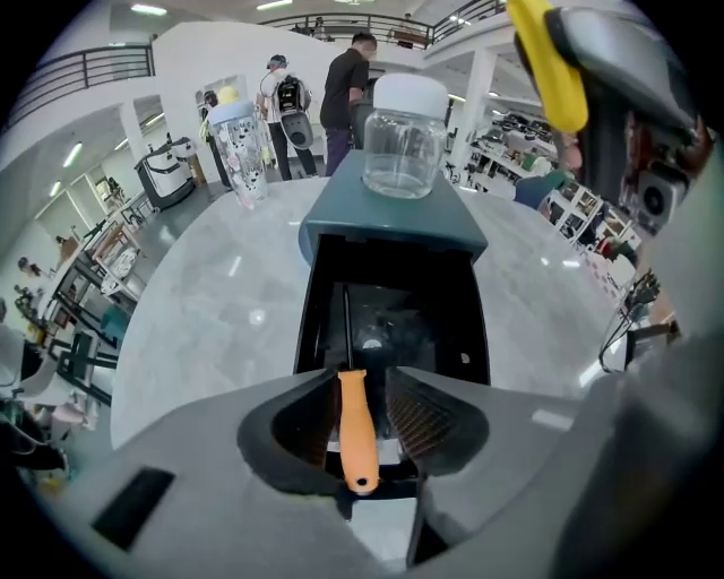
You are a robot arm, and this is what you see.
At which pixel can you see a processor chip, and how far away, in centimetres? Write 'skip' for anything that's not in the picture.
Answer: skip
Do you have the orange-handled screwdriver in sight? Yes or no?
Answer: Yes
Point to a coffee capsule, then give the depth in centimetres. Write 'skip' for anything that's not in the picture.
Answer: skip
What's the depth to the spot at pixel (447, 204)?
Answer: About 15.3 centimeters
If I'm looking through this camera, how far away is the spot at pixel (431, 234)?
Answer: About 12.5 centimeters
